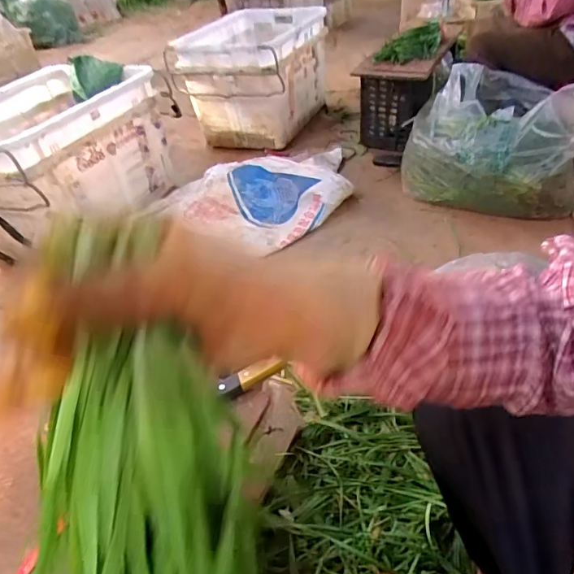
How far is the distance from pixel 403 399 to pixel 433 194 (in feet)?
4.28

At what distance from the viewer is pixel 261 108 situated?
1769 mm

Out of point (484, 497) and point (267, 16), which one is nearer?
point (484, 497)

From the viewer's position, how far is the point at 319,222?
4.806 feet

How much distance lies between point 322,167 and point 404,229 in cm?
34.4

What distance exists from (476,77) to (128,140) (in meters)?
1.11

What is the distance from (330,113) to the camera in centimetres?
221.6

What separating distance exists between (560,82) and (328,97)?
1068mm

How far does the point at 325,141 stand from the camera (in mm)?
1953

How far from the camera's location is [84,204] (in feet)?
4.64

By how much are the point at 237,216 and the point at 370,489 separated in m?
1.00

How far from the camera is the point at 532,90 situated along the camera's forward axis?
4.816ft

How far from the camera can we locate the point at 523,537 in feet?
1.59

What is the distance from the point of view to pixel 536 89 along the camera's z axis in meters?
1.47

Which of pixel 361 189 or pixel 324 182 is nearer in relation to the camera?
pixel 324 182

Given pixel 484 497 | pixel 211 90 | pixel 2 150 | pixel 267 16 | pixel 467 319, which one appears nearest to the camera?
pixel 467 319

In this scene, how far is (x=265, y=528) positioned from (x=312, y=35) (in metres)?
1.96

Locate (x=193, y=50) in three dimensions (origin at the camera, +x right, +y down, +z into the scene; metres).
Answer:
(-0.334, -0.886, 1.825)

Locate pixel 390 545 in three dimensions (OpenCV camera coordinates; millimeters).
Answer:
(141, 344, 600)

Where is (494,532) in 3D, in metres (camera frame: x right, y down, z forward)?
(0.238, 0.279, 0.500)

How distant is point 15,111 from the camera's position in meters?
1.62

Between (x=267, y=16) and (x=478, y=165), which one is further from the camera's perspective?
(x=267, y=16)

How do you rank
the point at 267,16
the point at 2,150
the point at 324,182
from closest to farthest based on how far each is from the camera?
the point at 2,150
the point at 324,182
the point at 267,16
